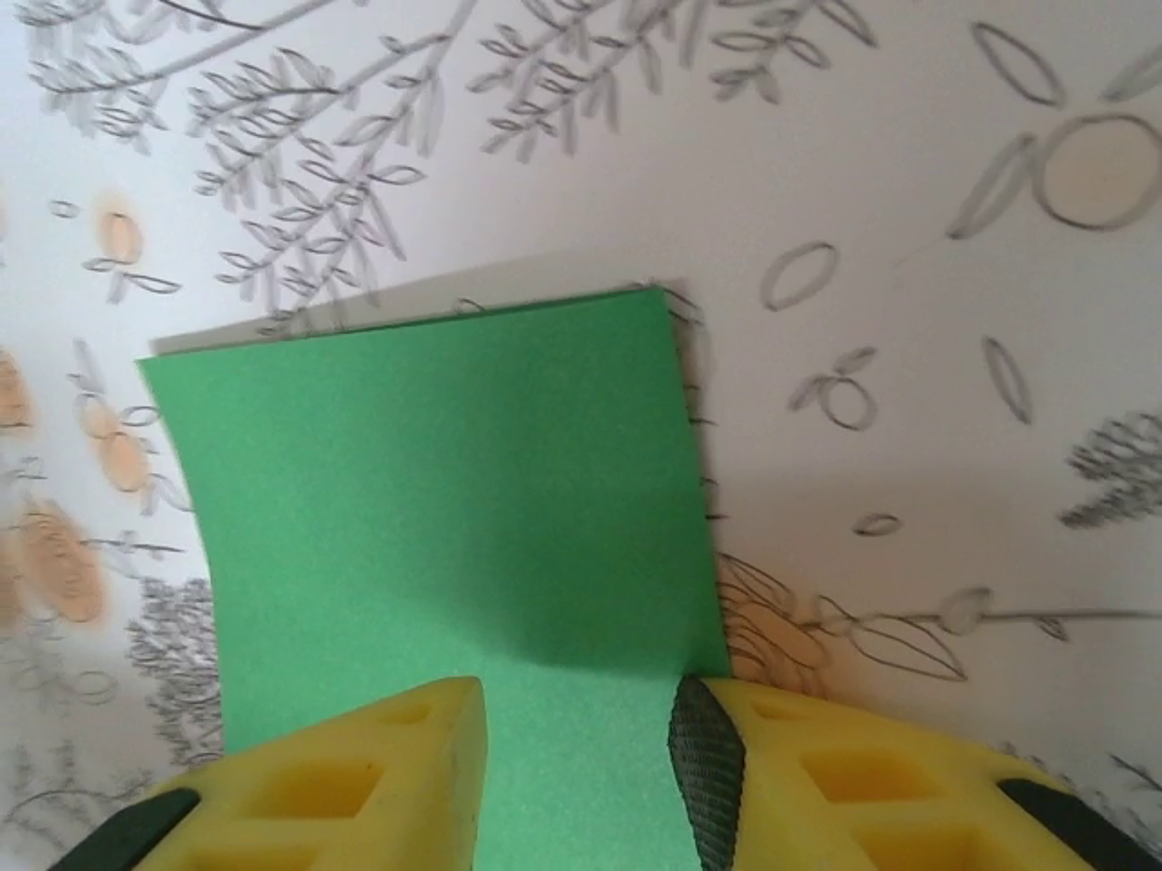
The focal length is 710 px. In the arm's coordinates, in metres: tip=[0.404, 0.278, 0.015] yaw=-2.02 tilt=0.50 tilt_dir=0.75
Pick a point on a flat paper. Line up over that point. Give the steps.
Flat paper: pixel (436, 472)
Spot straight below the gripper: (605, 691)
Error right in the picture ≈ -0.024 m
Error up in the picture ≈ 0.029 m
Picture right, in the arm's axes = (cos(yaw), sin(yaw)) = (cos(-2.02), sin(-2.02)) = (-0.434, -0.901)
Picture up, in the arm's axes = (-sin(yaw), cos(yaw)) = (0.901, -0.434)
Move = error right * picture right + error up * picture up = -0.024 * (-0.434, -0.901) + 0.029 * (0.901, -0.434) = (0.037, 0.009) m
New position = tip + move = (0.404, 0.278) + (0.037, 0.009) = (0.441, 0.287) m
Distance to move = sqrt(0.037^2 + 0.009^2) = 0.038 m
Lined up to begin with (within 0.02 m)? 0.038 >= 0.02, so no
